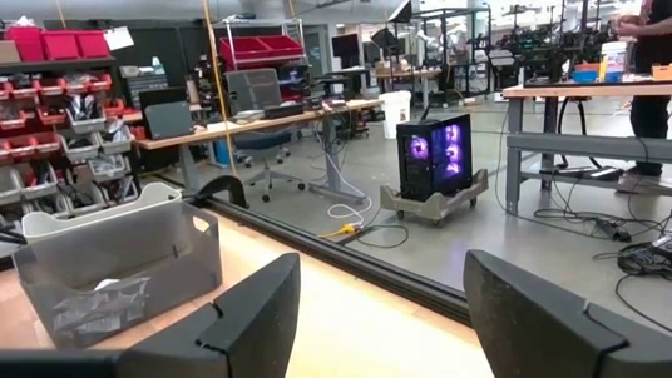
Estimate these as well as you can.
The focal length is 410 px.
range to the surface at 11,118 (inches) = 92.6
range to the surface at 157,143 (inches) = 103.1
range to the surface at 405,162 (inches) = 105.1
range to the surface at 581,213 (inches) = 95.7
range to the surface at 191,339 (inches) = 2.4
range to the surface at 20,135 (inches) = 95.2
